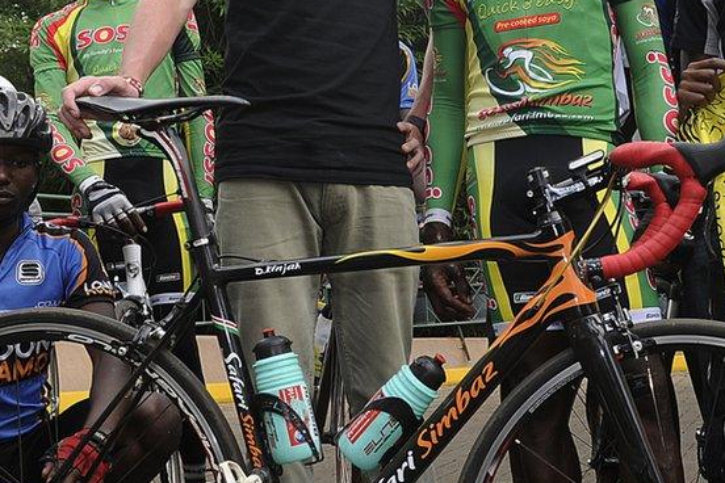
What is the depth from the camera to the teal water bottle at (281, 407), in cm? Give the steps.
Edges: (268, 333), (300, 465)
Actual size across the view ≈ 34.2 cm
Apparent size = √((300 − 268)² + (465 − 333)²) = 136 px
Focal length ≈ 1230 px
Depth = focal length × actual size / apparent size = 1230 × 34.2 / 136 = 309.3 cm
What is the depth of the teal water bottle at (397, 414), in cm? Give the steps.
Edges: (443, 362), (347, 461)
Actual size across the view ≈ 34.3 cm
Apparent size = √((443 − 347)² + (461 − 362)²) = 138 px
Depth = focal length × actual size / apparent size = 1230 × 34.3 / 138 = 305.7 cm
